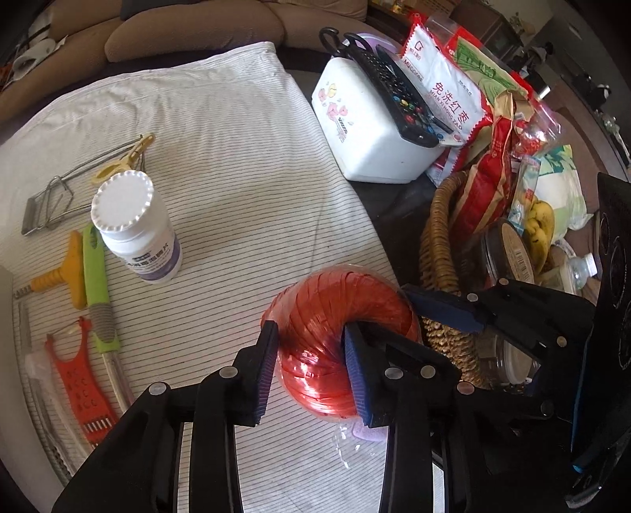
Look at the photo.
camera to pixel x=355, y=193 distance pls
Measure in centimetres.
27.0 cm.
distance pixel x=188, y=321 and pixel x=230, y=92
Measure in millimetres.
318 mm.
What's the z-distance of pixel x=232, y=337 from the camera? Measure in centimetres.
18.2 cm.
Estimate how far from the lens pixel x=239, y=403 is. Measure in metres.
0.068 m.
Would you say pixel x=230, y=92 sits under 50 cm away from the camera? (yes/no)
Yes.
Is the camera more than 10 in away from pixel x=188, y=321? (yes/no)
No.
